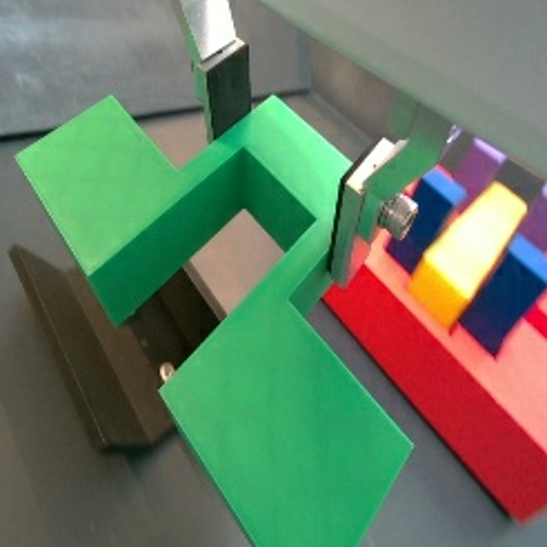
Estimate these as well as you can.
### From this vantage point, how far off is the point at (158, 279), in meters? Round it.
roughly 0.15 meters

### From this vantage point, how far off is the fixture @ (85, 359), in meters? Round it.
roughly 0.20 meters

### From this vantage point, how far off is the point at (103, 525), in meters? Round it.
roughly 0.18 meters

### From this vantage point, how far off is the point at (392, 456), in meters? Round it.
roughly 0.10 meters

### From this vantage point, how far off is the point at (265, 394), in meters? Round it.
roughly 0.11 meters

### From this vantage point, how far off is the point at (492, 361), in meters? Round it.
roughly 0.25 meters

